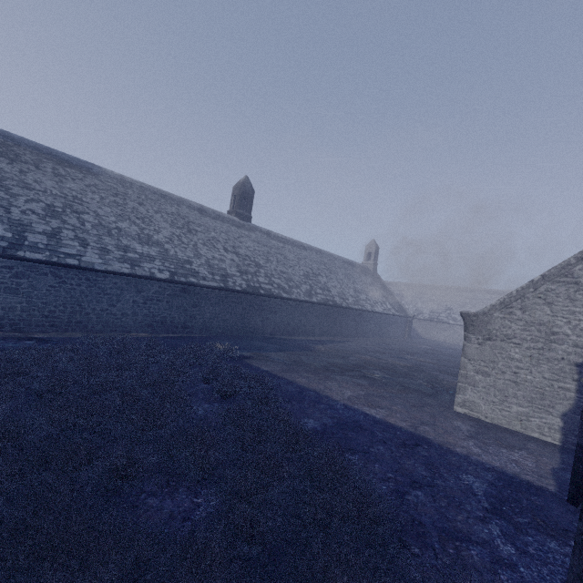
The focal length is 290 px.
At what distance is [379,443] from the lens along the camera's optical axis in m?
6.41

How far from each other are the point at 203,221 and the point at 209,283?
22.9ft

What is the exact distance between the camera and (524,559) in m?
3.72

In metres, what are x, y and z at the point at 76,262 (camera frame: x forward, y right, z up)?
(12.29, -9.08, 1.21)

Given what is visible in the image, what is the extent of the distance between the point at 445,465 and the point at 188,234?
58.8 feet

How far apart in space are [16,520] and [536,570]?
5.82 metres

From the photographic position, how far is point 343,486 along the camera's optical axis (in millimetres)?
3945

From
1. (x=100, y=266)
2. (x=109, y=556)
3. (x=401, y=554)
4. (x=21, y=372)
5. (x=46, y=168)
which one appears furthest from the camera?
(x=46, y=168)

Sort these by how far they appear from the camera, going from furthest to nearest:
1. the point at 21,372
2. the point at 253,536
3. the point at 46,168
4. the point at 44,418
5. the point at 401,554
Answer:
the point at 46,168
the point at 21,372
the point at 44,418
the point at 401,554
the point at 253,536

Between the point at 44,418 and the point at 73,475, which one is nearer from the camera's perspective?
the point at 73,475

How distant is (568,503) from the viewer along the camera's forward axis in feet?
17.0

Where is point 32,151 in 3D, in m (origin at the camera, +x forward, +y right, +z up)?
(15.27, -13.57, 7.32)

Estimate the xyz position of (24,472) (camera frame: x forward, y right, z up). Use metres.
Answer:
(3.32, -3.04, -2.06)

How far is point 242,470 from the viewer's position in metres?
4.16

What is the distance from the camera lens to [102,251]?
44.6 feet

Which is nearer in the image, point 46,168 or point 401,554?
point 401,554

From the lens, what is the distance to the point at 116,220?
51.1ft

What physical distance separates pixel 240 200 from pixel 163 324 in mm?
14433

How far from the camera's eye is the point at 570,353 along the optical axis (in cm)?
803

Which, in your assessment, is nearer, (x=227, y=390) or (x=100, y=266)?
(x=227, y=390)

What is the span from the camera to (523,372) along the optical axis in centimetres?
863

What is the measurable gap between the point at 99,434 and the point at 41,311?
9876 mm

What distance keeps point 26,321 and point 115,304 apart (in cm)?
310
